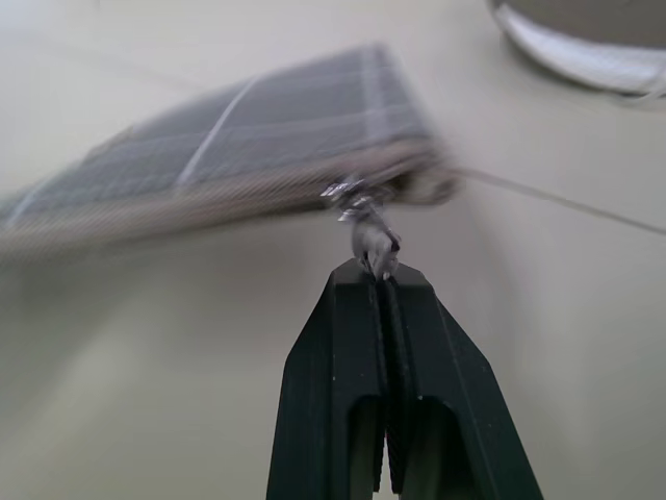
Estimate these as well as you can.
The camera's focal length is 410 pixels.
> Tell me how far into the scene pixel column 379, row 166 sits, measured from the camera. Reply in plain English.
The estimated depth of pixel column 379, row 166 from the camera is 82 mm.
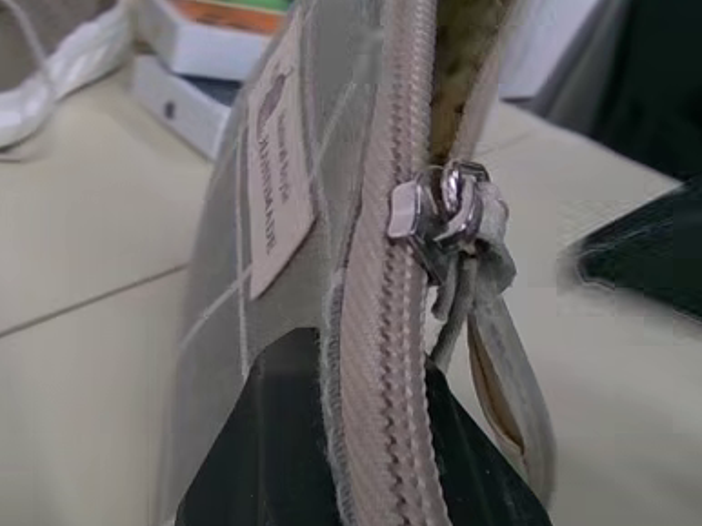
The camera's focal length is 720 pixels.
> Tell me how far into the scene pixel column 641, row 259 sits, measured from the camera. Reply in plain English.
The estimated depth of pixel column 641, row 259 from the camera is 120 mm.
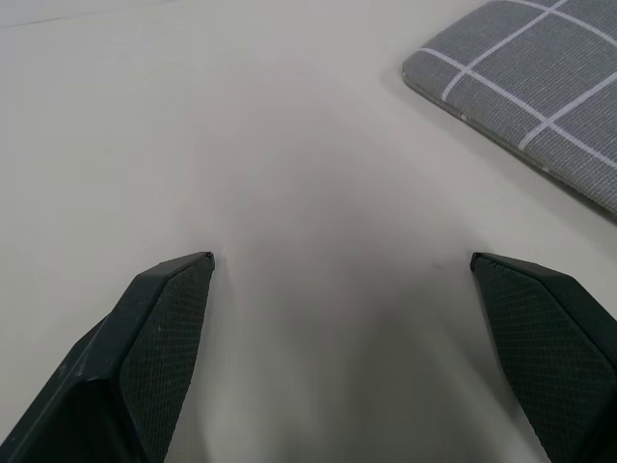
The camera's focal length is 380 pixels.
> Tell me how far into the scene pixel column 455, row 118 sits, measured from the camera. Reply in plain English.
The estimated depth of pixel column 455, row 118 from the camera is 132 mm.
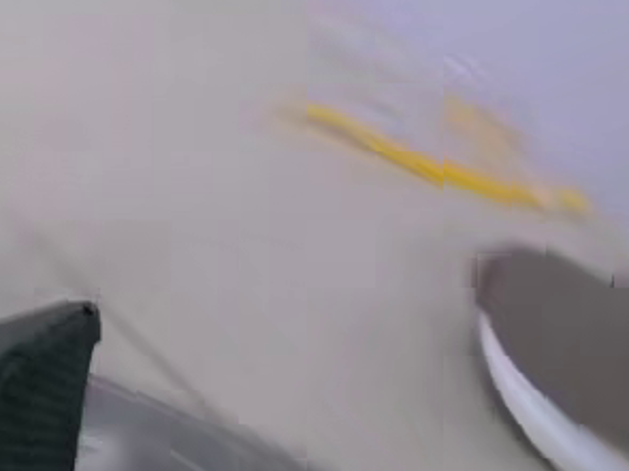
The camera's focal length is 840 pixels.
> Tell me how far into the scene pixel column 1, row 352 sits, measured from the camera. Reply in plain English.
The estimated depth of pixel column 1, row 352 from the camera is 76 mm.
